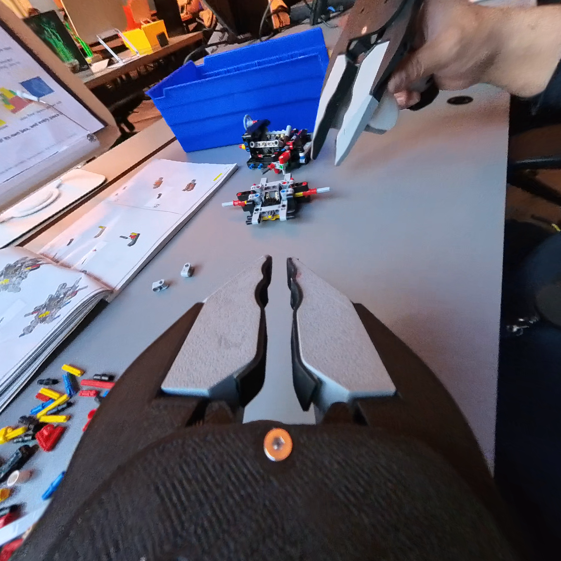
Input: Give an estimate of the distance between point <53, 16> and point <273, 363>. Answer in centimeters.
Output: 215.1
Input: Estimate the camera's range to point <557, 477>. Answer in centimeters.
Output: 11.6
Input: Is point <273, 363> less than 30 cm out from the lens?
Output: yes
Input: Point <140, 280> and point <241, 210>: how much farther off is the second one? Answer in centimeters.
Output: 4.4
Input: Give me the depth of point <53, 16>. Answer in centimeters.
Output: 123.5
